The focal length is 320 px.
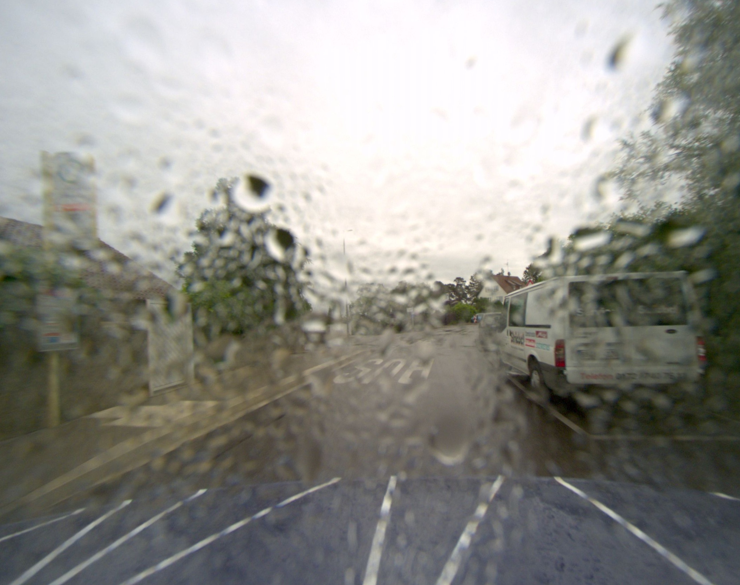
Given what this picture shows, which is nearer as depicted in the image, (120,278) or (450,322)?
(120,278)

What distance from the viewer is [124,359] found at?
574 cm

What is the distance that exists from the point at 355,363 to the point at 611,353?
27.0ft

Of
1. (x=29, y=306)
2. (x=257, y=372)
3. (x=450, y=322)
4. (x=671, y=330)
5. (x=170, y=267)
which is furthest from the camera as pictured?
(x=450, y=322)

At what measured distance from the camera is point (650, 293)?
3.94 metres

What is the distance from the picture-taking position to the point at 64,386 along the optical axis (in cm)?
476

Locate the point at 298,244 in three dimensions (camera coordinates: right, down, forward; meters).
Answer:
(-3.16, -2.10, 15.00)

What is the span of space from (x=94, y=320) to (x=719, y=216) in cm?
1056

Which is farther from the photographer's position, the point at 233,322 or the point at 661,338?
the point at 233,322

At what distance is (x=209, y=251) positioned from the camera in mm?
9554

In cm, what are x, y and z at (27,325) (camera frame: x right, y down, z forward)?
(-418, 43, 425)

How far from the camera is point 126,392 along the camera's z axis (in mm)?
5698

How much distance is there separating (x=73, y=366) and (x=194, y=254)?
5.49 m

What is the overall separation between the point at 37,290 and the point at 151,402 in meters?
2.90

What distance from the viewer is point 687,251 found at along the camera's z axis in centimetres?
576

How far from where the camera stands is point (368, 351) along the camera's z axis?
1458 centimetres

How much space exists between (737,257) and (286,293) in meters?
10.4

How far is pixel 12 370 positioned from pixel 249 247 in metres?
6.16

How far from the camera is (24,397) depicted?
431cm

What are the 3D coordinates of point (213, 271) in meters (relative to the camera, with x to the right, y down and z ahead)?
(-4.43, -0.56, 9.58)

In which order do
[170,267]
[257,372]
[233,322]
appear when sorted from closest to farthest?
[233,322]
[257,372]
[170,267]

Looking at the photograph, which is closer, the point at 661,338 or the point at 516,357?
the point at 661,338

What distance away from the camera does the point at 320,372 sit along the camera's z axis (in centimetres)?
864
